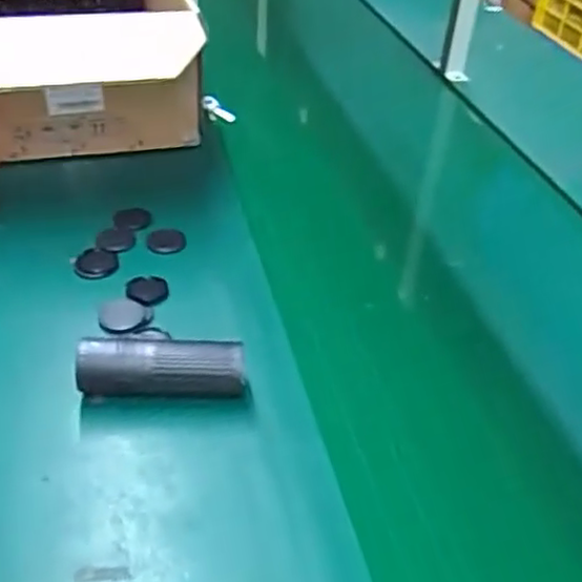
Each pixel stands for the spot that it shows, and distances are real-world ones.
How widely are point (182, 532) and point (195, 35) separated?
0.634 meters

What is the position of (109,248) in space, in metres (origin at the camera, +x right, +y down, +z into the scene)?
(-0.234, -0.055, 0.909)

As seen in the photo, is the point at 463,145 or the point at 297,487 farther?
the point at 463,145

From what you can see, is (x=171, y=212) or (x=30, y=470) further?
(x=171, y=212)

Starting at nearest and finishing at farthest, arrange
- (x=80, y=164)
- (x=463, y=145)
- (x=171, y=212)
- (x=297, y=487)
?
(x=297, y=487) → (x=171, y=212) → (x=80, y=164) → (x=463, y=145)

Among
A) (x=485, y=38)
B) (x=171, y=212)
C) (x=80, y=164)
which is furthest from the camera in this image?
(x=485, y=38)

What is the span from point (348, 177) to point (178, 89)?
0.424m

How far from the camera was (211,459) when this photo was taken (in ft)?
2.168

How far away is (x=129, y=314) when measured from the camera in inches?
32.52

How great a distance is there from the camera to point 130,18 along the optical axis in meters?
0.988

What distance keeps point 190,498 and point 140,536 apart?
54mm

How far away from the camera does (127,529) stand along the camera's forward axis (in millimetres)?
604

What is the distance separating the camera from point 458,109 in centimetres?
149.6

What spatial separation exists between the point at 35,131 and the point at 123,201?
0.175 metres

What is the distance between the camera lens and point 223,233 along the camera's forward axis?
95.7 cm

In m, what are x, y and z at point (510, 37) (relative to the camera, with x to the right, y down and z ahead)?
(0.553, -0.642, 1.809)

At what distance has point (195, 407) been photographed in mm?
711

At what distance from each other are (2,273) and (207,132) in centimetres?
50.8

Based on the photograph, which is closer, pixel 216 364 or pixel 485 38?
pixel 216 364

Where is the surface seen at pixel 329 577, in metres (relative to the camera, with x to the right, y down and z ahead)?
(0.032, 0.238, 0.598)

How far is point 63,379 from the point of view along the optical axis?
0.776 meters

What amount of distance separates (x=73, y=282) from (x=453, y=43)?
1.008 metres

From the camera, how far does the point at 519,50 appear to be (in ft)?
5.736
